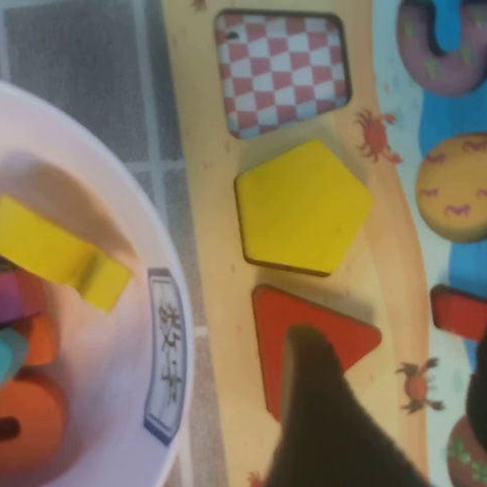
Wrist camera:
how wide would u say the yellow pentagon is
0.036 meters
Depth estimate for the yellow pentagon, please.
0.165 meters
